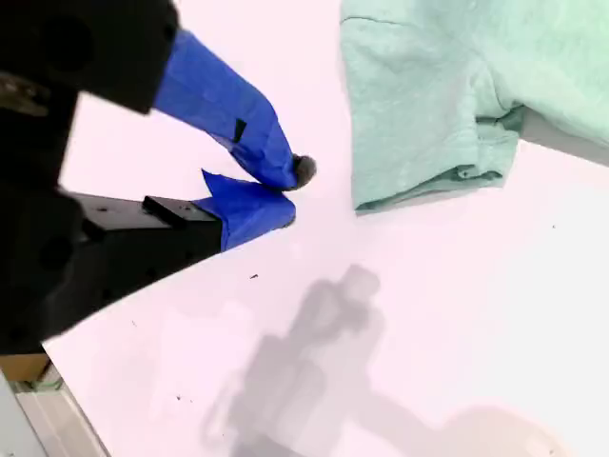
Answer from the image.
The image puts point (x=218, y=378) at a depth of 0.214 m.
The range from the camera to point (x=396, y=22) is 0.173 m.
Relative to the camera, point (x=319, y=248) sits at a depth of 0.190 m.
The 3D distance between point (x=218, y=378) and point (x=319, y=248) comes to 0.095 m.
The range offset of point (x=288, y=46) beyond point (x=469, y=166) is 0.068 m.
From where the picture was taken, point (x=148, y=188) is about 0.269 m away.
